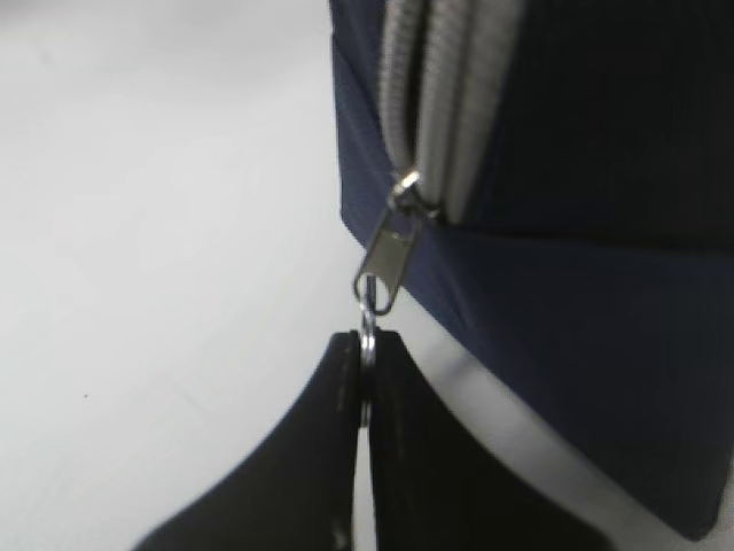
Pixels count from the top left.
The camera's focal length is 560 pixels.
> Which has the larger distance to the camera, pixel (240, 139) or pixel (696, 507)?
pixel (240, 139)
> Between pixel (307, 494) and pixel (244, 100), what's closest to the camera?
pixel (307, 494)
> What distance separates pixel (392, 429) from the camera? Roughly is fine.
8cm
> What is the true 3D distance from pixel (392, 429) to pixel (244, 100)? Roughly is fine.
21cm
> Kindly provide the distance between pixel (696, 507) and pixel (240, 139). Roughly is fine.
21cm
